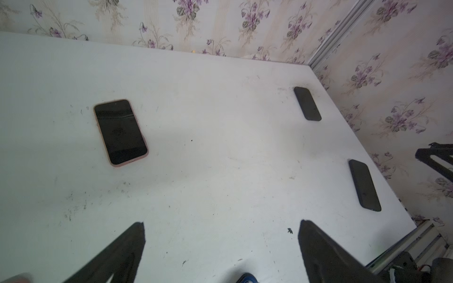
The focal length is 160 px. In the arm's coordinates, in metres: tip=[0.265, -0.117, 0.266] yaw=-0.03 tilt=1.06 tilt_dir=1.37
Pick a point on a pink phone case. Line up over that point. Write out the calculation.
Pink phone case: at (119, 131)
Spot straight below the gripper: (183, 244)
Error right in the picture ≈ -0.161 m
Error up in the picture ≈ 0.194 m
Picture right, in the arm's axes = (cos(yaw), sin(yaw)) = (cos(-0.03), sin(-0.03)) = (1.000, -0.030)
Picture up, in the arm's axes = (-sin(yaw), cos(yaw)) = (0.030, 1.000)
Move = error right × picture right + error up × picture up = -0.161 × (1.000, -0.030) + 0.194 × (0.030, 1.000) = (-0.155, 0.199) m
Goal = tip + move = (0.265, -0.117) + (-0.155, 0.199) = (0.110, 0.082) m
Distance to move = √((-0.155)² + 0.199²) = 0.252 m
Lined up before the move (within 0.02 m)? 0.252 ≥ 0.02, so no
